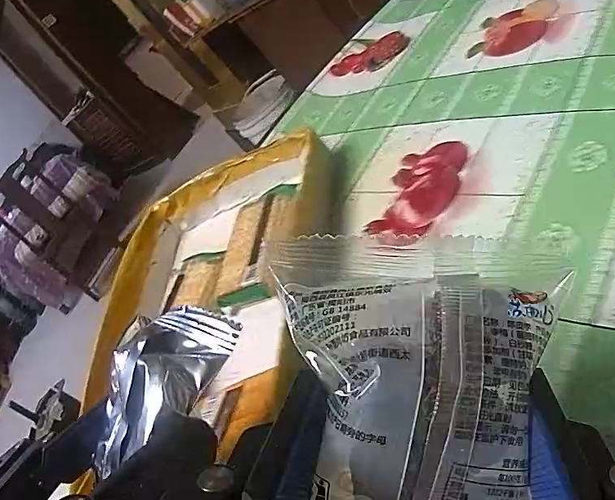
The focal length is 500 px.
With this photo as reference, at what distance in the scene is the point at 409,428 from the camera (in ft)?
0.314

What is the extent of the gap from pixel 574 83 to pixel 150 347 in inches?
11.11

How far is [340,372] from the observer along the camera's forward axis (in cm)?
10.4

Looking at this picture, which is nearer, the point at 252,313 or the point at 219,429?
the point at 219,429

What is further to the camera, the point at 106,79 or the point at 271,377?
the point at 106,79

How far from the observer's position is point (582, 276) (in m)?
0.195

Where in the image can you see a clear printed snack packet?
(429, 409)

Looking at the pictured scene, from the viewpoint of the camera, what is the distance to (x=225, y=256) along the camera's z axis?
1.248 feet

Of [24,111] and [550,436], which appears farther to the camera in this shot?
[24,111]

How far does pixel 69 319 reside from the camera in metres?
3.211

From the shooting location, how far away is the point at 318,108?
1.628 ft

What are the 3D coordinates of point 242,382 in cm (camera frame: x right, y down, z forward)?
(-3.8, 7.4, 27.6)

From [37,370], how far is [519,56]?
143.11 inches

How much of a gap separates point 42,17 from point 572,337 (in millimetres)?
4045

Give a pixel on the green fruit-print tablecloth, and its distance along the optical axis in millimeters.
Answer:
[568,82], 277 millimeters

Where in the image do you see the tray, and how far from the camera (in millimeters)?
(135,262), 426 millimeters

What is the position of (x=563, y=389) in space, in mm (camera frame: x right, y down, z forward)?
(98, 55, 172)

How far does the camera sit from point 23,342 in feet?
12.516

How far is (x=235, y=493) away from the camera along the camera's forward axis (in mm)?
76

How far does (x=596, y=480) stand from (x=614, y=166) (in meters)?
0.202

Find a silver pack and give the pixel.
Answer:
(167,360)
